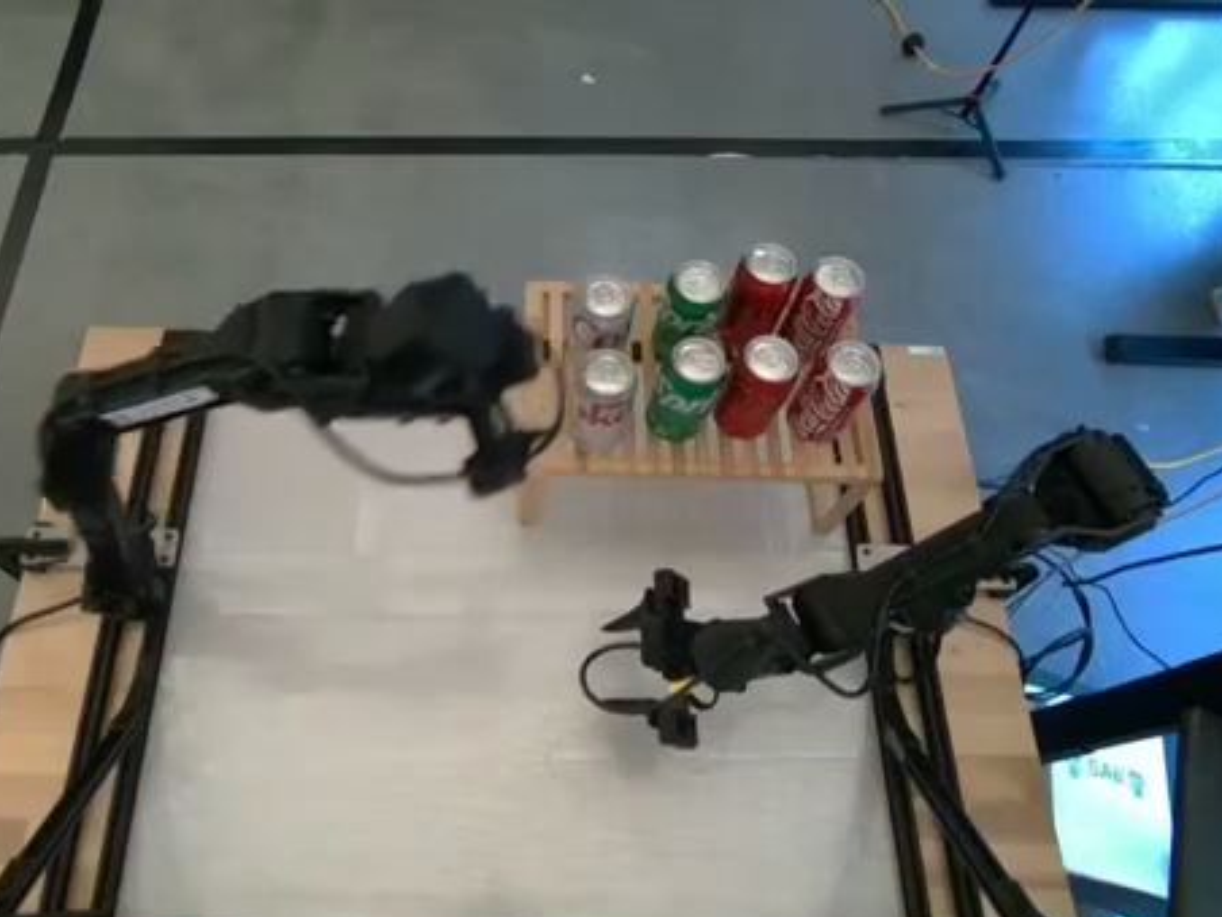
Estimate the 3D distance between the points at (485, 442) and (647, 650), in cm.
29.2
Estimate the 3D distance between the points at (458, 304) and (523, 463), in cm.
15.1
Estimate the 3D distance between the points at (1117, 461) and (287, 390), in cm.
64.5
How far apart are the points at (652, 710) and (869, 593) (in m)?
0.241
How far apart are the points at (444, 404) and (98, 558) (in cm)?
44.9
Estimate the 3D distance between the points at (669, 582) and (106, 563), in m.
0.585
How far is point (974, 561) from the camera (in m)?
0.710
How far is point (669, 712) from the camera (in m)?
0.852
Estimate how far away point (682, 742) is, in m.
0.843
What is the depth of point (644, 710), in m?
0.879
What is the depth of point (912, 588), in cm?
74.6
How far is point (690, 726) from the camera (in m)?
0.863
